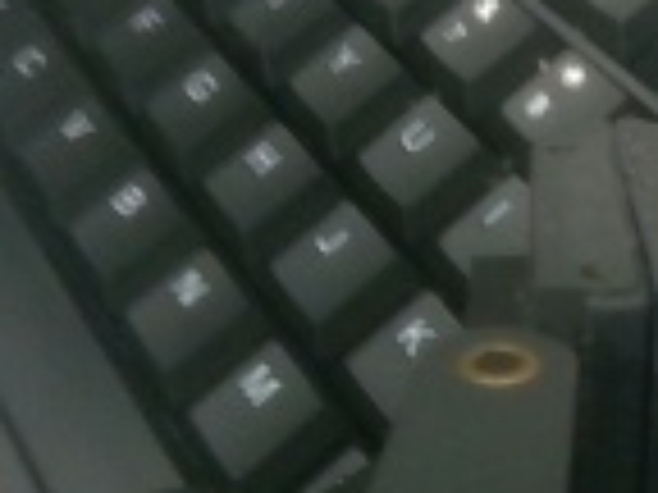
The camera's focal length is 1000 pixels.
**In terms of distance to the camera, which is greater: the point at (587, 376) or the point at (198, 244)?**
the point at (198, 244)

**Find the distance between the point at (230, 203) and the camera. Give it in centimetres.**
14.8 cm

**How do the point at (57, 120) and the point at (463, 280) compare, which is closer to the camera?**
the point at (463, 280)

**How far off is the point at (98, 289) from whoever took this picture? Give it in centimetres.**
15.4 cm

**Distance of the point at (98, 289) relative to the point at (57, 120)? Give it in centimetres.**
3.1 cm

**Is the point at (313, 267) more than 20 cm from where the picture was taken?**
no

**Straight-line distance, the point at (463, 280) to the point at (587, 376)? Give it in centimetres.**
5.3 cm

